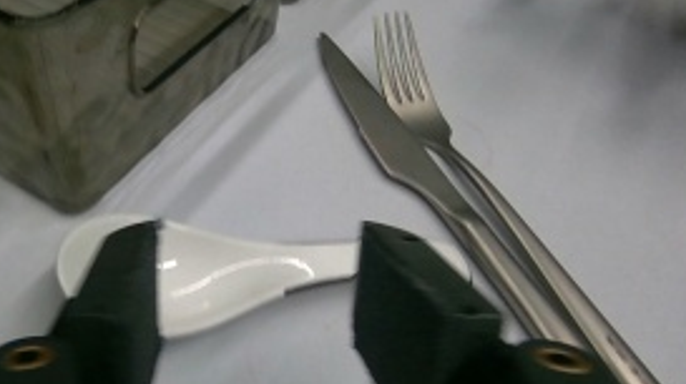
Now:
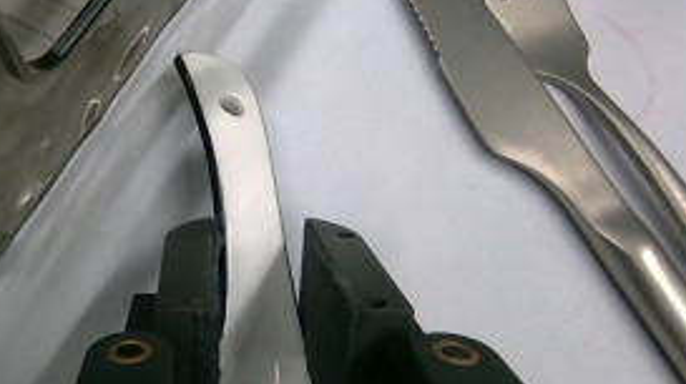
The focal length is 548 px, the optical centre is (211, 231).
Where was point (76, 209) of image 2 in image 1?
[140, 186]
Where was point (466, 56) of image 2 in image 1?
[375, 128]
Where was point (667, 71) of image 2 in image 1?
[500, 147]
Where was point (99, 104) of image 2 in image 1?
[160, 134]
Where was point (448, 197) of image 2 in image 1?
[363, 198]
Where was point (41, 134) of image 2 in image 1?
[131, 133]
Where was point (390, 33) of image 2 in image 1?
[332, 117]
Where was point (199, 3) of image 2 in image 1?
[220, 95]
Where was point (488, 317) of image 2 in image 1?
hidden
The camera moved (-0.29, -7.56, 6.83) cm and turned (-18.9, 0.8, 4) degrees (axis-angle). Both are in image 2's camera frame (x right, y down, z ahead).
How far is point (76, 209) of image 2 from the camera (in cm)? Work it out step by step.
Match in image 1: (140, 186)
Lens distortion: small
With the camera's turn undone = (140, 186) rotated by (18.9, -0.8, -4) degrees = (116, -2)
Shift in y = -2 - 209 = -211 px
Pixels from centre = -2 - 231 = -233 px
Depth = (focal length * move down - pixels from centre * move ahead) / shift = (548 * (-7.56) - (-233) * 6.83) / (-211) = (-4142.88 - (-1591.39)) / (-211) = -2551.49 / (-211) = 12.1 cm
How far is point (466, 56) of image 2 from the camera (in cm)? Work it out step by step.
Match in image 1: (375, 128)
Lens distortion: small
With the camera's turn undone = (375, 128) rotated by (18.9, -0.8, -4) degrees = (372, -92)
Shift in y = -92 - 56 = -148 px
Pixels from centre = -92 - 231 = -323 px
Depth = (focal length * move down - pixels from centre * move ahead) / shift = (548 * (-7.56) - (-323) * 6.83) / (-148) = (-4142.88 - (-2206.09)) / (-148) = -1936.79 / (-148) = 13.1 cm
